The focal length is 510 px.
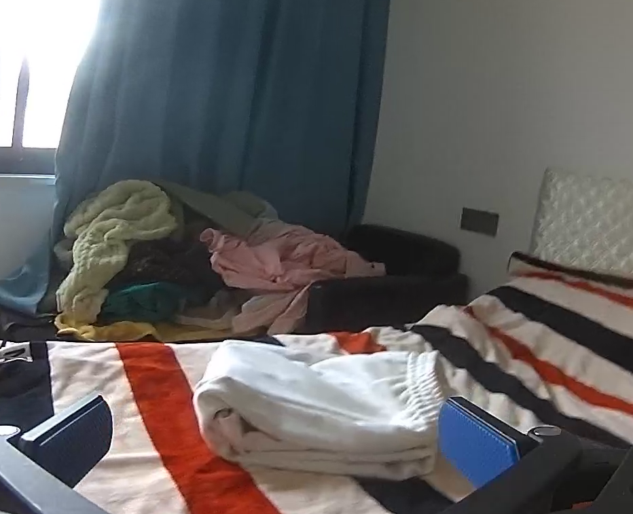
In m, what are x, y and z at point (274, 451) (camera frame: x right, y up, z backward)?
(-0.049, -0.236, -0.590)

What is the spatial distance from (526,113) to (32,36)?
192.3cm

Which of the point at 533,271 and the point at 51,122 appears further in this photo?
the point at 51,122

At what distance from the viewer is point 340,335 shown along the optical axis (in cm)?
101.5

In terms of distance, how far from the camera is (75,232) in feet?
5.14

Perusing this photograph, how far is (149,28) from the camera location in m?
1.72

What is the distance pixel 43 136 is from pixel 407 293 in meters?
1.49

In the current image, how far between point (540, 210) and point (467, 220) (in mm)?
402

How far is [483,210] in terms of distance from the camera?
1.95 meters

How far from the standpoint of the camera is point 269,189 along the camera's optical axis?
86.64 inches

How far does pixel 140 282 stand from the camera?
1467 millimetres

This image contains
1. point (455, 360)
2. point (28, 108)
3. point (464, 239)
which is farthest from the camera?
point (464, 239)

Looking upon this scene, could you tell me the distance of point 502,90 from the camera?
6.091 feet

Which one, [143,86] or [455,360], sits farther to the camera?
[143,86]

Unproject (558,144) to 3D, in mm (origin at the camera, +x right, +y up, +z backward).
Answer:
(878, 408, -1668)

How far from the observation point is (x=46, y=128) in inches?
68.83

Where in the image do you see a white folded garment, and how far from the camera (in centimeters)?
[320,411], 61.5 centimeters

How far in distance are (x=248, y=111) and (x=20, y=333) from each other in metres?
1.26
